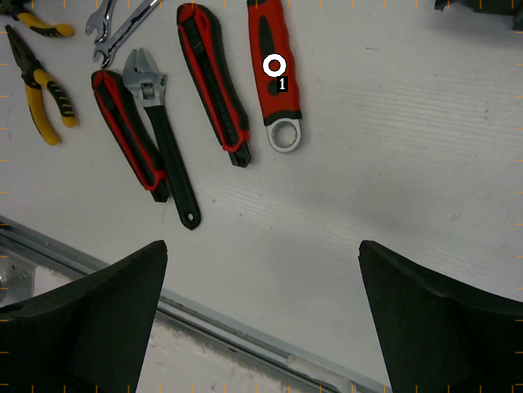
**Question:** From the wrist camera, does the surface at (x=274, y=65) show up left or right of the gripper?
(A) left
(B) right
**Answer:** B

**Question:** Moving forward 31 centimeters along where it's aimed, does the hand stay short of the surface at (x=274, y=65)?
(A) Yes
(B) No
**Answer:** B

